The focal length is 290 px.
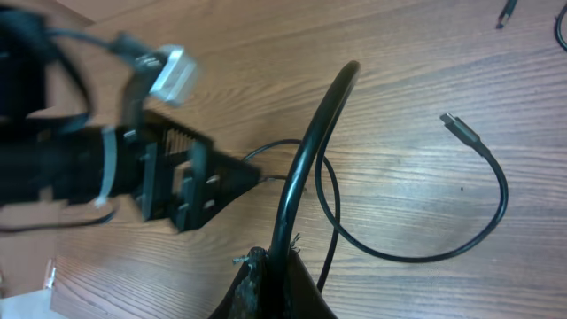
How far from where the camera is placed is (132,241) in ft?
2.141

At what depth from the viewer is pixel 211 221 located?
0.554 m

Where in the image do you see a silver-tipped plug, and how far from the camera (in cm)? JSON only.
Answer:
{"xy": [457, 127], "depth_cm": 38.3}

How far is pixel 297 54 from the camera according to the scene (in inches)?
19.97

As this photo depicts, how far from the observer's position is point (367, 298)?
411 mm

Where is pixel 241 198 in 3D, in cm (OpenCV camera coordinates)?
(-7.3, 7.5, 52.8)

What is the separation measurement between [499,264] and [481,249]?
0.077 feet

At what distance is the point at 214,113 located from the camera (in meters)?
0.579

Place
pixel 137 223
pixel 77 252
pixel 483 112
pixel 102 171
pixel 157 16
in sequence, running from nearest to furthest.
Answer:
1. pixel 102 171
2. pixel 483 112
3. pixel 137 223
4. pixel 157 16
5. pixel 77 252

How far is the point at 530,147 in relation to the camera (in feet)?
1.134

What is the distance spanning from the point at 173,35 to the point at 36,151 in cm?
56.7

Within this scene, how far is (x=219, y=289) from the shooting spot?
0.530 m

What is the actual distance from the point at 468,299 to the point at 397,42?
14.29 inches

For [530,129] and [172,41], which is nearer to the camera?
[530,129]

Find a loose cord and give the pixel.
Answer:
(501, 213)

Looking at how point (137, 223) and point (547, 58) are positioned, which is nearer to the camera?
point (547, 58)

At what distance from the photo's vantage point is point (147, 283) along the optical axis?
2.022 ft

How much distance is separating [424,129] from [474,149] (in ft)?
0.213

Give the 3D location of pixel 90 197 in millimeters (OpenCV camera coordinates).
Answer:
(-138, 28, 207)
